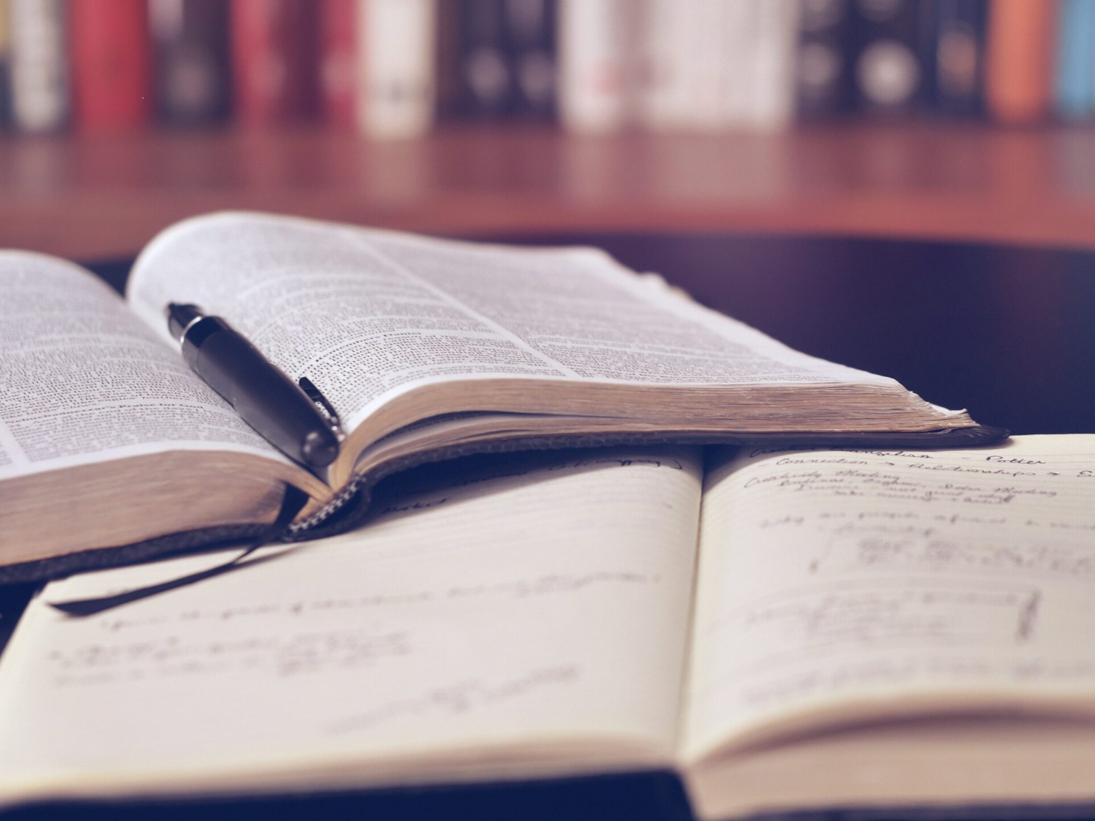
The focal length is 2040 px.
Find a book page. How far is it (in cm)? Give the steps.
Location: (449, 313)
Opposite edges: (134, 272), (893, 383)
Apparent size = √((893 − 134)² + (383 − 272)²) = 767 px
Real size ≈ 18.1 cm
Distance = focal length × real size ÷ apparent size = 2040 × 18.1 ÷ 767 = 48.1 cm
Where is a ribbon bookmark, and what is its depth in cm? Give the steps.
Location: (183, 580)
Opposite edges: (64, 612), (306, 502)
Apparent size = √((306 − 64)² + (612 − 502)²) = 266 px
Real size ≈ 5.3 cm
Distance = focal length × real size ÷ apparent size = 2040 × 5.3 ÷ 266 = 40.6 cm
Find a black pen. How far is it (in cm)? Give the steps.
Location: (255, 387)
Opposite edges: (167, 305), (334, 459)
Apparent size = √((334 − 167)² + (459 − 305)²) = 227 px
Real size ≈ 4.7 cm
Distance = focal length × real size ÷ apparent size = 2040 × 4.7 ÷ 227 = 42.2 cm
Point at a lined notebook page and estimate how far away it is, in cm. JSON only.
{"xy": [368, 647], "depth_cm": 35.5}
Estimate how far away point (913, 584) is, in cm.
35.8
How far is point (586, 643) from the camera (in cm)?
35.2
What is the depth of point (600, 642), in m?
0.35
